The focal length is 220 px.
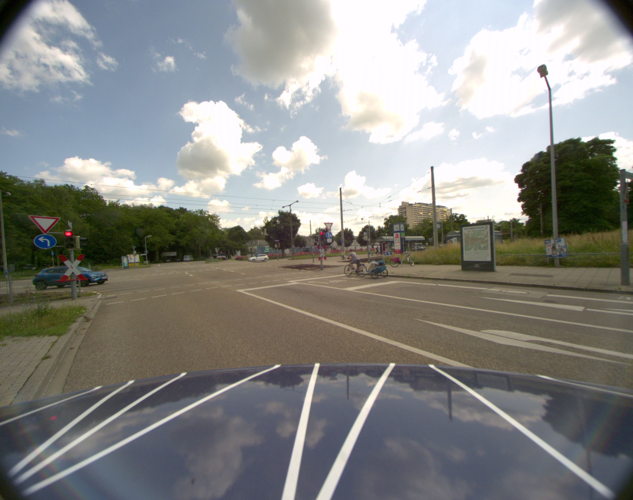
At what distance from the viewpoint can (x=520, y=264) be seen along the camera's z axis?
38.4ft

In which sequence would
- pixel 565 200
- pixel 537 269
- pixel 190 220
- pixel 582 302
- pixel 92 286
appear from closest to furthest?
pixel 582 302 < pixel 537 269 < pixel 92 286 < pixel 565 200 < pixel 190 220

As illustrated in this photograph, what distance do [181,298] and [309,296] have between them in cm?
575

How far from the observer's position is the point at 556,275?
936 cm

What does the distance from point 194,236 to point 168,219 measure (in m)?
10.2

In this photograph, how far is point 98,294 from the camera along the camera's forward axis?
1246 centimetres

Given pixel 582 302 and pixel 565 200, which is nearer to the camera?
pixel 582 302

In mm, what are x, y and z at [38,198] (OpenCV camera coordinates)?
(-45428, -8722, 36117)

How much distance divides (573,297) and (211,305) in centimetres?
1131

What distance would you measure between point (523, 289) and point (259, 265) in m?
25.6

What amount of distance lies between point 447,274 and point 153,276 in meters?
25.3

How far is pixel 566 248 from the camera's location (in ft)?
42.1

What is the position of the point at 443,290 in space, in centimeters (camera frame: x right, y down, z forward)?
(468, 142, 831)

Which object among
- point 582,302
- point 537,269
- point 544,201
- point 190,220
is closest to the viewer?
point 582,302

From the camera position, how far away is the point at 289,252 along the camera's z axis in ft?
217

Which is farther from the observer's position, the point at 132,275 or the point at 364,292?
the point at 132,275

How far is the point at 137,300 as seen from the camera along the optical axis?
32.4 ft

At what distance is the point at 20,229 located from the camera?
34.0 meters

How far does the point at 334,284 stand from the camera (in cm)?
1103

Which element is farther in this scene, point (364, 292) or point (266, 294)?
point (266, 294)

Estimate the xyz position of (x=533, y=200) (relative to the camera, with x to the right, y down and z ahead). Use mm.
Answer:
(43212, -10412, 44475)

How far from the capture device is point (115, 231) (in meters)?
51.8

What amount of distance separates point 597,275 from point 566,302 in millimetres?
5068
